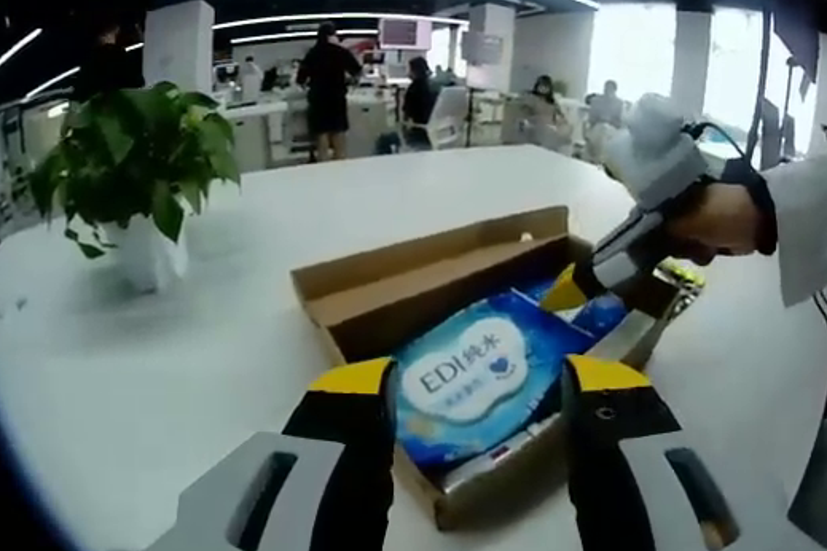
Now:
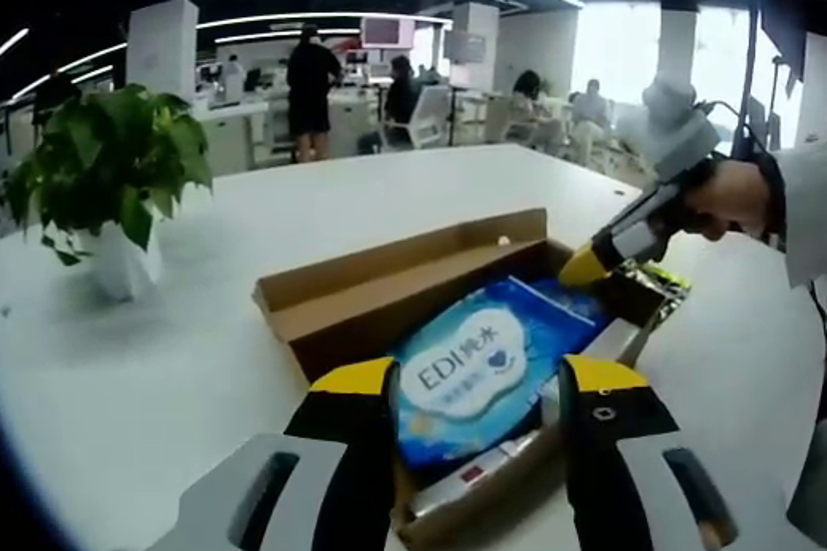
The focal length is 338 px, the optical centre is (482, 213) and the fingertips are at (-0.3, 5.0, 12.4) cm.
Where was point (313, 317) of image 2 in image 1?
[347, 305]
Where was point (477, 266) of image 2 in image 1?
[502, 260]
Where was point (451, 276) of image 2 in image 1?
[478, 268]
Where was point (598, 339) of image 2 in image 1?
[609, 335]
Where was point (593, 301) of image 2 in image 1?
[611, 295]
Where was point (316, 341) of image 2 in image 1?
[353, 326]
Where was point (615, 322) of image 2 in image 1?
[631, 314]
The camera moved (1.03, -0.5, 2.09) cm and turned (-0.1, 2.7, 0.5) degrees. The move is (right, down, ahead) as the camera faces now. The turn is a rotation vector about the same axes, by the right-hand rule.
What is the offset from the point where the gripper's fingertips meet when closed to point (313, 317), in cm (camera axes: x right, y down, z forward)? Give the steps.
Match in image 1: (347, 305)
Lens distortion: too large to triangulate
Depth ~ 24.8 cm
Right of the camera ~ -14.2 cm
Down from the camera ~ 8.8 cm
From the fingertips = (right, down, depth) - fingertips = (-14.2, 8.8, 24.8) - (-0.3, 5.0, 12.4) = (-13.9, 3.8, 12.4) cm
Between the fingers? no
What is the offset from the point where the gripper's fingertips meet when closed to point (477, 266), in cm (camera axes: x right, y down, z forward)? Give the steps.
Match in image 1: (502, 260)
Lens distortion: small
With the camera's turn undone = (502, 260) rotated by (0.1, -2.7, -0.5) degrees = (486, 259)
Parallax in x = 486 - 477 = 9 px, too small to triangulate
Depth ~ 31.4 cm
Right of the camera = (x - centre x) * depth / focal length = (477 - 482) * 31.4 / 338 = -0.5 cm
Down from the camera = (y - centre y) * depth / focal length = (266 - 213) * 31.4 / 338 = 4.9 cm
From the fingertips = (right, down, depth) - fingertips = (-0.5, 4.9, 31.4) - (-0.3, 5.0, 12.4) = (-0.2, -0.1, 19.0) cm
Between the fingers? no
